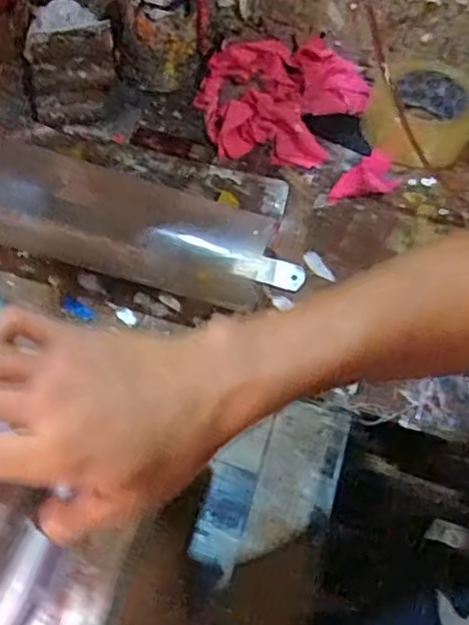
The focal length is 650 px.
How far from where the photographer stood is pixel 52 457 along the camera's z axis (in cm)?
28.6

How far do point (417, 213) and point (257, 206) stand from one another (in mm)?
156

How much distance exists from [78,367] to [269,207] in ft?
1.212

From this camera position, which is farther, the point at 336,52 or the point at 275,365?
the point at 336,52

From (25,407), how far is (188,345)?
0.273 ft

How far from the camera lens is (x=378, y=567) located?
49.5 centimetres

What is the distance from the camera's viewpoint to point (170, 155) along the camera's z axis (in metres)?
0.653

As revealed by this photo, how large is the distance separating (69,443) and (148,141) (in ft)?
1.455

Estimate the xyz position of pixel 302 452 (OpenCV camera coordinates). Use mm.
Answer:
(49, 106, 519)

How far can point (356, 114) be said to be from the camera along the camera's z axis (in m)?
0.695

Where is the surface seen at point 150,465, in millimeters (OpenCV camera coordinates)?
(-40, 68, 298)

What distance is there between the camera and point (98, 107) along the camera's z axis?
0.666m

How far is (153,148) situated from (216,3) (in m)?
0.187

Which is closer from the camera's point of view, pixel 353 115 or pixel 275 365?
pixel 275 365

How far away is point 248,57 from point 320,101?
90 mm

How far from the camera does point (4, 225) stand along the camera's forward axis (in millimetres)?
535

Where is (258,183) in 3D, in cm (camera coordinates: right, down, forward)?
(2.0, -12.9, 63.6)

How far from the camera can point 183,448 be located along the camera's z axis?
302mm

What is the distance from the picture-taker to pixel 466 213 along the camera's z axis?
0.649 meters

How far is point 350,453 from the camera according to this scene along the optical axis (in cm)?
52.8
